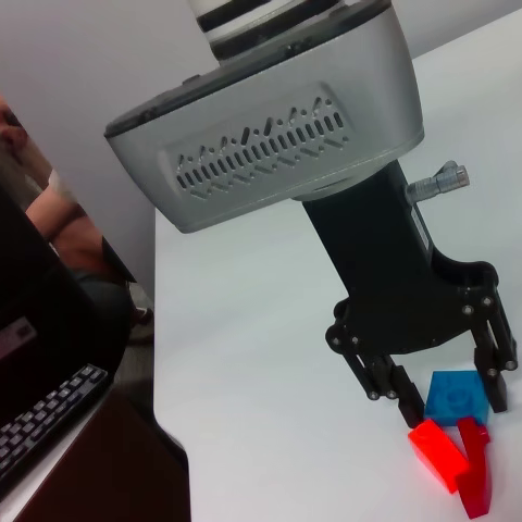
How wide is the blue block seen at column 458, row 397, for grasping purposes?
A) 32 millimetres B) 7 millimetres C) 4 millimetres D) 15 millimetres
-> A) 32 millimetres
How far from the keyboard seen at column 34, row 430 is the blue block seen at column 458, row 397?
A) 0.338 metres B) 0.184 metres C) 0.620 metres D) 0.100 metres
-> C) 0.620 metres
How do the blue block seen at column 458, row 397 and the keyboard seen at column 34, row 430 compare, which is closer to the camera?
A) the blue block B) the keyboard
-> A) the blue block
